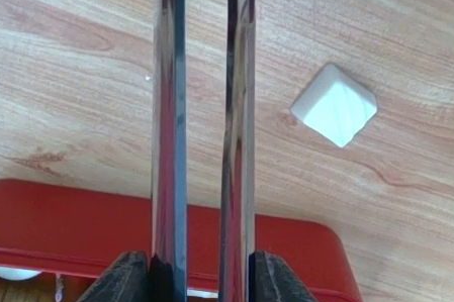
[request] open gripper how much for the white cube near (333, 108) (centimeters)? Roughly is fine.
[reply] About 3 centimeters.
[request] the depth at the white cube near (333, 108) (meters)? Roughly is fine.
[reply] About 0.27 meters.
